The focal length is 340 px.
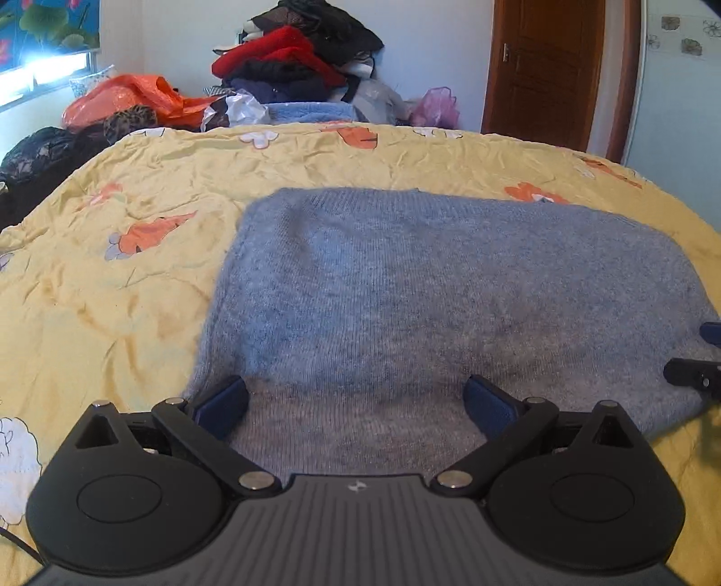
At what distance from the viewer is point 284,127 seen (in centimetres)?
61.1

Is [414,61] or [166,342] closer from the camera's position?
[166,342]

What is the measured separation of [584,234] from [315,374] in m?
0.270

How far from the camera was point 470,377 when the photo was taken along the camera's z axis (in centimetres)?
13.3

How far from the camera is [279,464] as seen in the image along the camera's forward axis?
0.112 metres

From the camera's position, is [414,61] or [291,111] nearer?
[291,111]

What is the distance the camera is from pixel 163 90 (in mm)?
712

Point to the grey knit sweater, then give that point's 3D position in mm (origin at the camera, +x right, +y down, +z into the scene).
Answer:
(433, 293), at (41, -3, 179)

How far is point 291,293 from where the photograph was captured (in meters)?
0.176

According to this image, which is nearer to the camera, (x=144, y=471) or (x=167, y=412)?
(x=144, y=471)

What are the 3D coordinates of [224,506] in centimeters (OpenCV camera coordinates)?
(-2.5, 3.9, 5.1)

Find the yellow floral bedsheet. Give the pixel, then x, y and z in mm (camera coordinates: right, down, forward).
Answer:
[113,289], at (-172, -8, 194)

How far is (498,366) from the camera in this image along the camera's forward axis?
0.150 metres

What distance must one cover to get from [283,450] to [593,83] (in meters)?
2.917

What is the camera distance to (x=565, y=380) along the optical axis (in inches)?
5.76

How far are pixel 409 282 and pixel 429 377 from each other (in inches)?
2.40

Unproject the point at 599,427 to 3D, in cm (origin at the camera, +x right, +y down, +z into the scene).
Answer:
(6.5, 3.4, 6.8)

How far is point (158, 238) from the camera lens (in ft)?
0.811

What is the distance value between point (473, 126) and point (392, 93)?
2.460 feet
